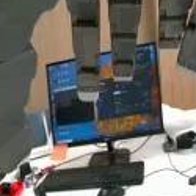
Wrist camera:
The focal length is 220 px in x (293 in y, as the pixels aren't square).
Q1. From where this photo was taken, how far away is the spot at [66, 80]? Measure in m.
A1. 1.07

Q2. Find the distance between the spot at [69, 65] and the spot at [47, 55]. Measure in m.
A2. 1.77

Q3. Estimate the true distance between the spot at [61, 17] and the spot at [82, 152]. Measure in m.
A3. 1.83

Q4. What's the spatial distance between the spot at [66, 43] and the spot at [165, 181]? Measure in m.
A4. 2.20

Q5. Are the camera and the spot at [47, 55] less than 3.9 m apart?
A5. Yes.

